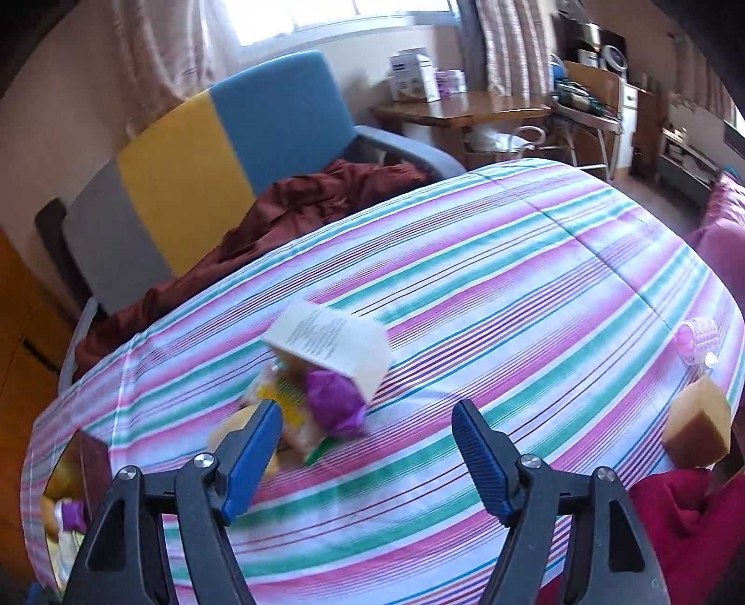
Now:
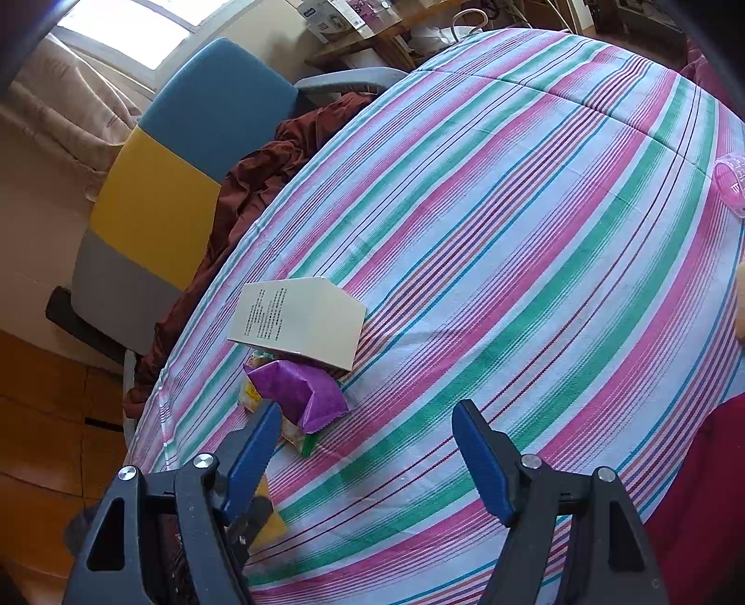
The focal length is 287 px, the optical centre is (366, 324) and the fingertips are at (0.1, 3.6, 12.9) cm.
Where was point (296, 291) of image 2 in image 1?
[355, 325]
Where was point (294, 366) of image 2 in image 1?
[343, 384]
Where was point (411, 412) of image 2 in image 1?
[416, 449]
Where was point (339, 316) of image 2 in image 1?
[378, 358]
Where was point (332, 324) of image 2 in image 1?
[371, 363]
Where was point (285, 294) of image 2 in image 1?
[344, 324]
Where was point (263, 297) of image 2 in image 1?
[317, 318]
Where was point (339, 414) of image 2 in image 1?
[351, 437]
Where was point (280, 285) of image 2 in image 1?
[338, 314]
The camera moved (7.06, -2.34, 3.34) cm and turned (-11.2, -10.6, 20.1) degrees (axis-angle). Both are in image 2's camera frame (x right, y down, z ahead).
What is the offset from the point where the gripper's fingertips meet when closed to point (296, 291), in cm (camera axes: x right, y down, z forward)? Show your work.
Match in image 1: (355, 325)
Lens distortion: small
Without the rotation = (355, 325) rotated by (11.2, 10.6, -20.1) degrees = (399, 263)
Disparity in x = 399 - 296 = 103 px
Pixels from centre = 399 - 366 = 33 px
Depth = (focal length × move right - pixels from centre × move ahead) / disparity = (287 × 7.06 - 33 × 3.34) / 103 = (2026.22 - 110.22) / 103 = 1916 / 103 = 18.6 cm
Right of the camera ≈ -4.7 cm
Down from the camera ≈ -2.2 cm
From the fingertips = (right, down, depth) - fingertips = (-4.7, -2.2, 18.6) - (0.1, 3.6, 12.9) = (-4.8, -5.8, 5.7) cm
Between the fingers? no
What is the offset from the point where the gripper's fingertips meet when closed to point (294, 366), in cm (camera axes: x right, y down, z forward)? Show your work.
Match in image 1: (343, 384)
Lens distortion: small
Without the rotation = (343, 384) rotated by (11.2, 10.6, -20.1) degrees = (407, 323)
Disparity in x = 407 - 294 = 113 px
Pixels from centre = 407 - 366 = 41 px
Depth = (focal length × move right - pixels from centre × move ahead) / disparity = (287 × 7.06 - 41 × 3.34) / 113 = (2026.22 - 136.94) / 113 = 1889.28 / 113 = 16.7 cm
Right of the camera = (x - centre x) × depth / focal length = (294 - 366) × 16.7 / 287 = -4.2 cm
Down from the camera = (y - centre y) × depth / focal length = (366 - 324) × 16.7 / 287 = 2.4 cm
From the fingertips = (right, down, depth) - fingertips = (-4.2, 2.4, 16.7) - (0.1, 3.6, 12.9) = (-4.3, -1.2, 3.8) cm
Between the fingers? no
